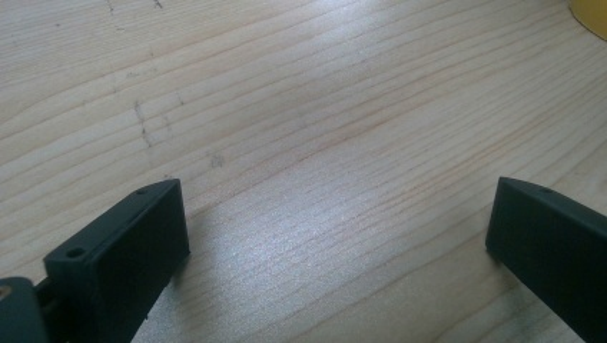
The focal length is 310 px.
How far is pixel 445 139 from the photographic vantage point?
117 mm

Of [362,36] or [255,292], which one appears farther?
[362,36]

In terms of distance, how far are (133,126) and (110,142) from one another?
10mm

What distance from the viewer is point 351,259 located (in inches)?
3.89

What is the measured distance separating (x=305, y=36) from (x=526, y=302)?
130 millimetres

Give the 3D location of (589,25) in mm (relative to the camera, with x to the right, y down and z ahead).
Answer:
(129, -67, 140)

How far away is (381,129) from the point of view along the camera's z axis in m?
0.120

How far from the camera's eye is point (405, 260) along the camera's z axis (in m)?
0.098

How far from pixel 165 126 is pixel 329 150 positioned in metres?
0.065

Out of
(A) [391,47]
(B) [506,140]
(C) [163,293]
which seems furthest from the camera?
(A) [391,47]

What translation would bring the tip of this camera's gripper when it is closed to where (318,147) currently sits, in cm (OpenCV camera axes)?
(-0.4, -1.6, 0.3)

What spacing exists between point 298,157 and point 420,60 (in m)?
0.071

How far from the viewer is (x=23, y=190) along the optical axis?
11.0 cm

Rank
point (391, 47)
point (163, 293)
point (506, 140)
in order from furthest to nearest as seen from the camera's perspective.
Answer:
point (391, 47) > point (506, 140) > point (163, 293)

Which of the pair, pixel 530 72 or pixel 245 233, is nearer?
pixel 245 233

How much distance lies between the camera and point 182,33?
143mm

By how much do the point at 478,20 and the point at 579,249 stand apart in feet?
0.404

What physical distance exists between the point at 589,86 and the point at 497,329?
109mm

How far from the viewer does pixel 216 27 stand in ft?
0.474

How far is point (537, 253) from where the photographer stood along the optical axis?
7.1 centimetres

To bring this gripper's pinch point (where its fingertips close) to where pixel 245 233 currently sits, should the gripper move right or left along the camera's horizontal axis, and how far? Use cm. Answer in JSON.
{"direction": "left", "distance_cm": 2.9}

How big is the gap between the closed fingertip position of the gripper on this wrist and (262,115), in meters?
0.041

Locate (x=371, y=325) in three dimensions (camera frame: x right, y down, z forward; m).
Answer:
(0.020, 0.045, 0.091)

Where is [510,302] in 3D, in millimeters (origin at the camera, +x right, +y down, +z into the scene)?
(62, 39, 93)

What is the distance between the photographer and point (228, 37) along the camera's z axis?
14.1 cm

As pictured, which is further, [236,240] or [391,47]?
[391,47]

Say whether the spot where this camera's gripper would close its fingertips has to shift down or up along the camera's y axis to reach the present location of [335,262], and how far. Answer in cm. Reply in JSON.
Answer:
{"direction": "down", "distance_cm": 2.1}
